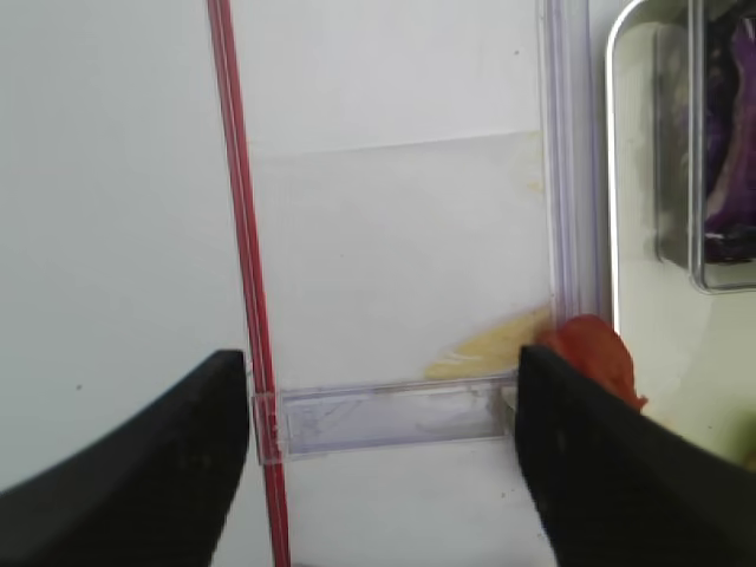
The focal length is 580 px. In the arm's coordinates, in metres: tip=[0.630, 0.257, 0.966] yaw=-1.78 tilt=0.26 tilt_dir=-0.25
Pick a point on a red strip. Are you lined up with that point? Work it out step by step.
Red strip: pixel (277, 501)
Where the gripper would land: (373, 268)
Offset right in the picture: about -0.055 m
Offset up in the picture: about -0.132 m
Picture right, in the arm's axes = (cos(yaw), sin(yaw)) = (cos(-1.78), sin(-1.78)) = (-0.208, -0.978)
Picture up, in the arm's axes = (-sin(yaw), cos(yaw)) = (0.978, -0.208)
Move = offset right * picture right + offset up * picture up = -0.055 * (-0.208, -0.978) + (-0.132) * (0.978, -0.208) = (-0.118, 0.081) m
Goal = tip + move = (0.630, 0.257) + (-0.118, 0.081) = (0.512, 0.338) m
Distance to move = sqrt((-0.118)^2 + 0.081^2) = 0.143 m
Lined up (within 0.02 m)? 0.143 >= 0.02, so no
